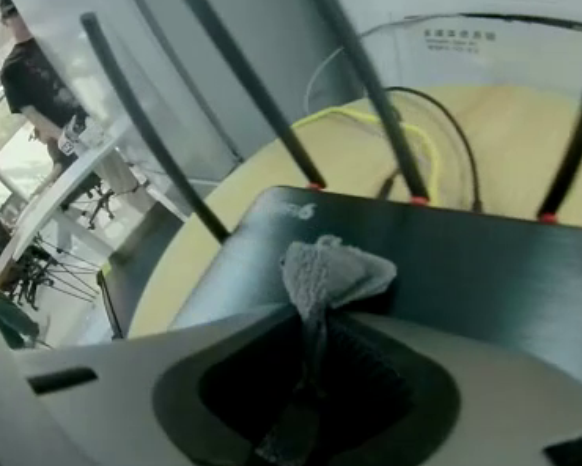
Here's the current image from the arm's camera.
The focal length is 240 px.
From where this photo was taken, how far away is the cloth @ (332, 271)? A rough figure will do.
11 centimetres.
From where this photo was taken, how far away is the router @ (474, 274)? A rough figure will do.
10 centimetres.
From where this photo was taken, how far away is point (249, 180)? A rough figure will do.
30 centimetres.
